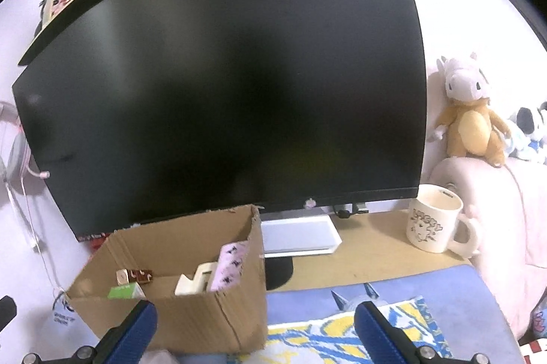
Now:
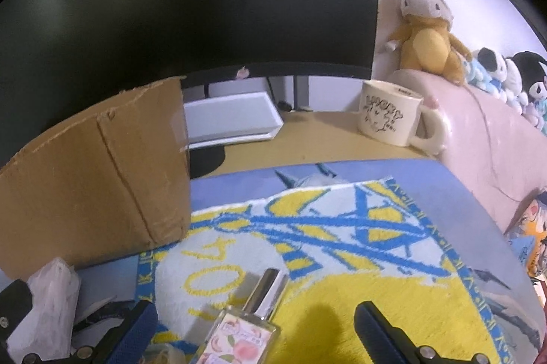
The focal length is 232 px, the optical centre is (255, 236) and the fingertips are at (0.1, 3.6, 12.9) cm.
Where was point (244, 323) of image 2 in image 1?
out of view
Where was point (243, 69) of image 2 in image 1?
[311, 200]
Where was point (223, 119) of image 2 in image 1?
[292, 237]
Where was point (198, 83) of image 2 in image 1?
[273, 210]
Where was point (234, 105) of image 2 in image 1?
[302, 227]
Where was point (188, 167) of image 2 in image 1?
[265, 279]
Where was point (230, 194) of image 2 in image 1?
[297, 312]
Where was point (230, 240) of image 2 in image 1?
[294, 352]
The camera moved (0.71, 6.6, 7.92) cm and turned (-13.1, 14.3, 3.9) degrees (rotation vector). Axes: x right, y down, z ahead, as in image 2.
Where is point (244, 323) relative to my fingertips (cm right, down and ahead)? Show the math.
Match in image 1: out of view, so can't triangulate
Depth: about 10.7 cm
Right of the camera: about -0.5 cm
Down from the camera: about 4.2 cm
From the fingertips = (right, down, depth) - fingertips = (-0.5, 4.2, 10.7) - (0.1, 3.6, 12.9) = (-0.6, 0.6, -2.2) cm
Is that point where the fingertips would close? yes
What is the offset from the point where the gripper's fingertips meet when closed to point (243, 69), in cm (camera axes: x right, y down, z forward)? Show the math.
Match in image 1: (311, 200)
Lens distortion: too large to triangulate
Depth: about 20.5 cm
Right of the camera: about -1.3 cm
Down from the camera: about -18.1 cm
From the fingertips = (right, down, depth) - fingertips = (-1.3, -18.1, 20.5) - (0.1, 3.6, 12.9) = (-1.4, -21.7, 7.6) cm
Is that point where the fingertips would close? no
